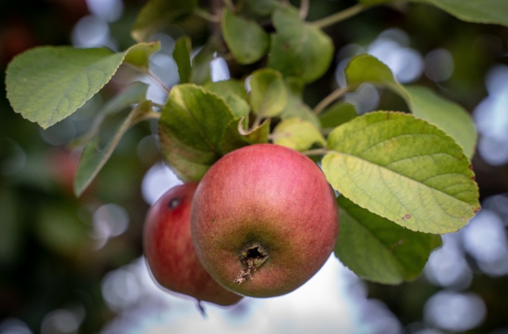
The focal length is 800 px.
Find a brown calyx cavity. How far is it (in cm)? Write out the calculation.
Pixel: (251, 262)
Endpoints: (238, 284), (261, 245)
Size in the image = sqrt((261 - 238)^2 + (284 - 245)^2) = 45 px
Actual size: about 2.0 cm
Depth = focal length * actual size / size in the image = 800 * 2.0 / 45 = 35.6 cm
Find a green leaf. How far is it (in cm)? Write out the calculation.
Pixel: (403, 171)
Endpoints: (329, 136), (479, 208)
Size in the image = sqrt((479 - 329)^2 + (208 - 136)^2) = 166 px
Actual size: about 7.6 cm
Depth = focal length * actual size / size in the image = 800 * 7.6 / 166 = 36.6 cm
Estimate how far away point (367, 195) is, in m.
0.363
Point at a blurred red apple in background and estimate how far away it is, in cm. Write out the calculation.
Pixel: (179, 250)
Endpoints: (159, 199), (200, 300)
Size in the image = sqrt((200 - 159)^2 + (300 - 199)^2) = 109 px
Actual size: about 5.6 cm
Depth = focal length * actual size / size in the image = 800 * 5.6 / 109 = 41.1 cm
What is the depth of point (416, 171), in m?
0.366
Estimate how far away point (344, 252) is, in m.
0.418
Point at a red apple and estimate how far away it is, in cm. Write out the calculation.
Pixel: (264, 220)
Endpoints: (248, 295), (280, 146)
Size in the image = sqrt((280 - 248)^2 + (295 - 146)^2) = 152 px
Actual size: about 6.8 cm
Depth = focal length * actual size / size in the image = 800 * 6.8 / 152 = 35.8 cm
